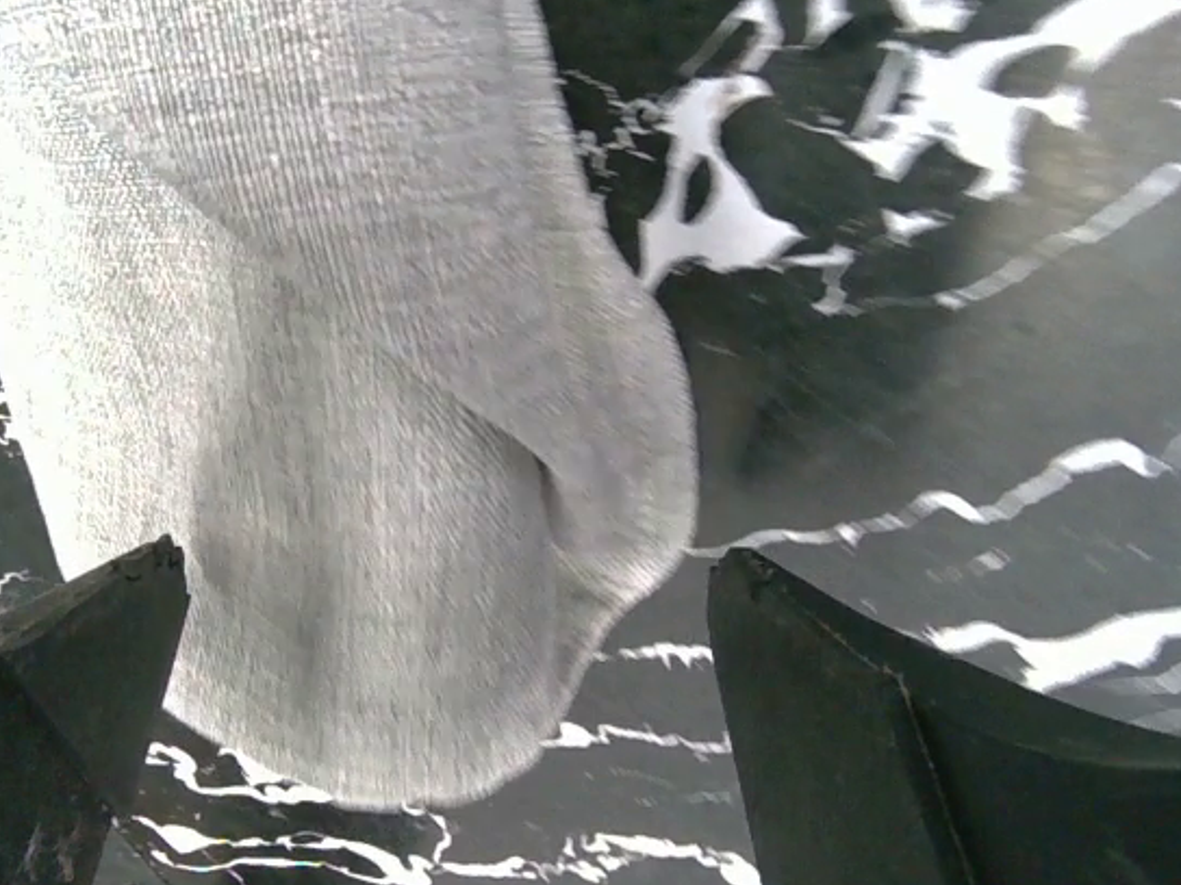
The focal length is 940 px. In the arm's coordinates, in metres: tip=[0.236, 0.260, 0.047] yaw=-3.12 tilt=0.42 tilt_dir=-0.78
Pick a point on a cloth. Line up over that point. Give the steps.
Cloth: at (341, 363)
Where the gripper would land: (438, 565)
Offset right in the image ≈ -0.009 m
Offset up in the image ≈ 0.039 m
Image right, in the arm's axes = (cos(yaw), sin(yaw)) = (cos(-3.12), sin(-3.12)) = (-1.000, -0.022)
Image up, in the arm's axes = (-sin(yaw), cos(yaw)) = (0.022, -1.000)
Move = offset right × image right + offset up × image up = -0.009 × (-1.000, -0.022) + 0.039 × (0.022, -1.000) = (0.010, -0.039) m
Goal = tip + move = (0.236, 0.260) + (0.010, -0.039) = (0.246, 0.221) m
Distance to move = √(0.010² + (-0.039)²) = 0.040 m
Lined up before the move (within 0.02 m)? 0.040 ≥ 0.02, so no
